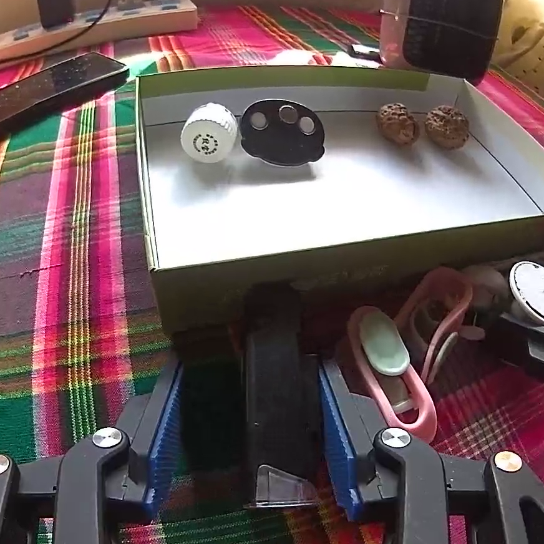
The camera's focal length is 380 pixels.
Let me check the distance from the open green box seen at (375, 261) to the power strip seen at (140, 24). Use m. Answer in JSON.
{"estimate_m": 0.360}

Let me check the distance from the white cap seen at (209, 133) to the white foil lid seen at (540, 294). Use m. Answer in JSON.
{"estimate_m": 0.165}

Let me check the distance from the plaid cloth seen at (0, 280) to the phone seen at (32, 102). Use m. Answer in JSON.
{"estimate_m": 0.152}

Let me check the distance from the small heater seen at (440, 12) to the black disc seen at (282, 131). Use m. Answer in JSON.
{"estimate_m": 0.218}

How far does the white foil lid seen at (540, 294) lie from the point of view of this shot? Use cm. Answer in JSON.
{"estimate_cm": 11.8}

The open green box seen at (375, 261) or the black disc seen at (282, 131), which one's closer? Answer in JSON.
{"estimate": "open green box"}

